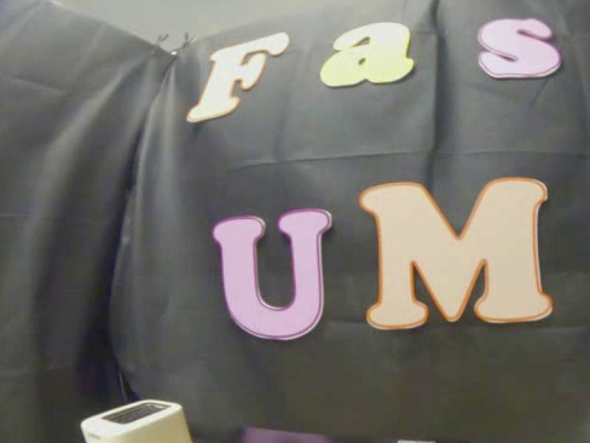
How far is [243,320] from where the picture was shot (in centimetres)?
87.6

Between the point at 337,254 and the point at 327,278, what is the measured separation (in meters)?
0.06

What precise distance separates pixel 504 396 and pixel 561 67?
32.36 inches

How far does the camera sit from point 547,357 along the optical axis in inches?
22.50

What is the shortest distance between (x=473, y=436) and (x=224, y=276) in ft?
2.22

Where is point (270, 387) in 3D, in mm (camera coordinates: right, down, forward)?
(-78, 410, 818)

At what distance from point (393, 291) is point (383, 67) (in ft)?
1.92

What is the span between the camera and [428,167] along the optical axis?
743 mm

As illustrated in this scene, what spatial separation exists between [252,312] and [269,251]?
0.16 metres

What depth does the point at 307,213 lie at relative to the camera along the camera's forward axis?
0.84m

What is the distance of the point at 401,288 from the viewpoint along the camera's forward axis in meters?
0.71

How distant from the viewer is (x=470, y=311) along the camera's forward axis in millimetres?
652

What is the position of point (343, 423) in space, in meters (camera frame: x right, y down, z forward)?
(0.075, 0.474, 0.726)

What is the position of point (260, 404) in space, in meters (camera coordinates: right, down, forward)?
(-0.108, 0.461, 0.824)

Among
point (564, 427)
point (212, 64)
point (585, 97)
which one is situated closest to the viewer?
point (564, 427)

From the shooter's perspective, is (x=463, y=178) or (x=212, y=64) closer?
(x=463, y=178)

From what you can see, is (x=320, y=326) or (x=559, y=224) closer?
(x=559, y=224)

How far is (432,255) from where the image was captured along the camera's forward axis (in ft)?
2.30

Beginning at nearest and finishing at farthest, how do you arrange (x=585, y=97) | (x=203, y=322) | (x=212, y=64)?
(x=585, y=97), (x=203, y=322), (x=212, y=64)

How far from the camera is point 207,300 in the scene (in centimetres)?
93.1

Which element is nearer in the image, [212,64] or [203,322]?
[203,322]

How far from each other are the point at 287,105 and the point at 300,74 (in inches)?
4.15

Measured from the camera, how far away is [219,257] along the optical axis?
3.080 feet
